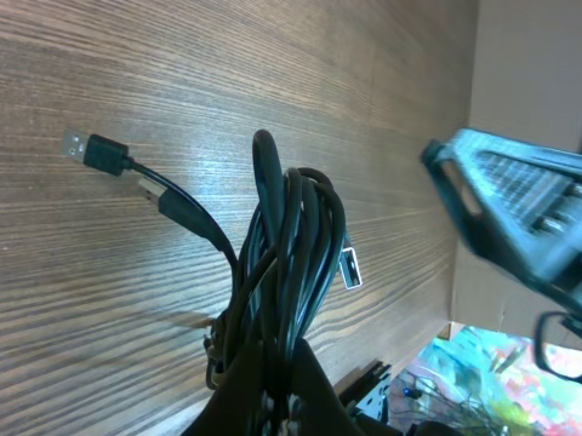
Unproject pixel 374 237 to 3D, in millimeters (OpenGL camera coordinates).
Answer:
(111, -27, -531)

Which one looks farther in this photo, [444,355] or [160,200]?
[444,355]

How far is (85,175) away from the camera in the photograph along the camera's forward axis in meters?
0.218

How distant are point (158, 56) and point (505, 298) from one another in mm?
852

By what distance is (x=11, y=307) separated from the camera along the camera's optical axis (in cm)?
19.4

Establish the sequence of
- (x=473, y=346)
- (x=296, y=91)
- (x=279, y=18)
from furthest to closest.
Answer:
1. (x=473, y=346)
2. (x=296, y=91)
3. (x=279, y=18)

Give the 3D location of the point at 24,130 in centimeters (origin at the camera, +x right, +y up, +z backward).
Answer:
(-13.3, 4.4, -19.1)

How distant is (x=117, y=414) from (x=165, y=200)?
0.143 meters

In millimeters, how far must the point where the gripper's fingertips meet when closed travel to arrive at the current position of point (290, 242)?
28

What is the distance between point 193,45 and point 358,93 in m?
0.238

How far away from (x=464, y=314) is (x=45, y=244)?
89.2 cm

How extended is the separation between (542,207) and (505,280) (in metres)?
0.736

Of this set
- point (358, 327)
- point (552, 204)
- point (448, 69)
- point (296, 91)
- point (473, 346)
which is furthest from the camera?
point (473, 346)

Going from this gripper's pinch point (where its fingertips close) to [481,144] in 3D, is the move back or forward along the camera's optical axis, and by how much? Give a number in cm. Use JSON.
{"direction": "forward", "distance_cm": 10.9}

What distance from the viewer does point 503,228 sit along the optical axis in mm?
197

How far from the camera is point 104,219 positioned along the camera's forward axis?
0.753ft

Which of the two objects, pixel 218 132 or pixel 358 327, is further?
pixel 358 327

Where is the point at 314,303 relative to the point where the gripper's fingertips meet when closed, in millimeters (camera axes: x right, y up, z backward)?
(10, 13, -1)

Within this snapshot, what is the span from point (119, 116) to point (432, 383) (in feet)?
8.846

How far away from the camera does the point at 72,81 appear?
0.207m

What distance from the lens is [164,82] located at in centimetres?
25.2

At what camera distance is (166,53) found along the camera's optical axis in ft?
0.824

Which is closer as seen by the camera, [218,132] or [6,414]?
[6,414]

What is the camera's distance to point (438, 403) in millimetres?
2423

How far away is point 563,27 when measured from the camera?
738mm

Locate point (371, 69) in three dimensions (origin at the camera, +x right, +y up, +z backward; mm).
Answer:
(97, 179, -476)

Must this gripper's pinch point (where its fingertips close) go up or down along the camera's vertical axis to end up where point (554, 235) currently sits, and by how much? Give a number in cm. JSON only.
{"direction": "up", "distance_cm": 2.6}
